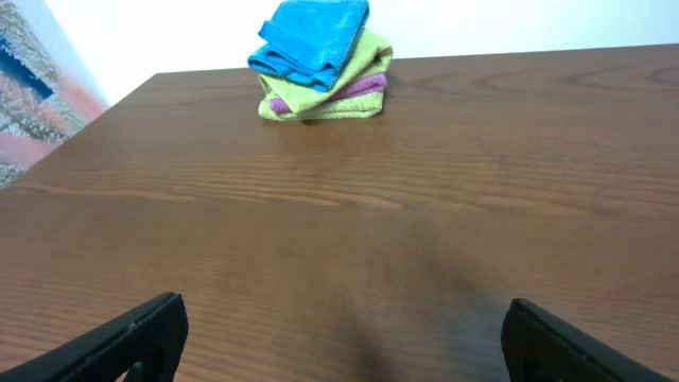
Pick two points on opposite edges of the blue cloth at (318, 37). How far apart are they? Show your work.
Real span ≈ 11.3 cm
Edge pixels: (272, 19), (352, 51)
Span in the image = sqrt((352 - 272)^2 + (51 - 19)^2) = 86 px
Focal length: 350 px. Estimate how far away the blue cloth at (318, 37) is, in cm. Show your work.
Distance from the camera = focal length * real span / span in the image = 350 * 11.3 / 86 = 46.0 cm
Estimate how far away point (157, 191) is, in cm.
39.3
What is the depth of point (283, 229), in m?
0.322
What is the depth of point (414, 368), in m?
0.218
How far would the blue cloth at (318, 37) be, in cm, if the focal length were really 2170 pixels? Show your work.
Distance from the camera = focal length * real span / span in the image = 2170 * 11.3 / 86 = 285.1 cm
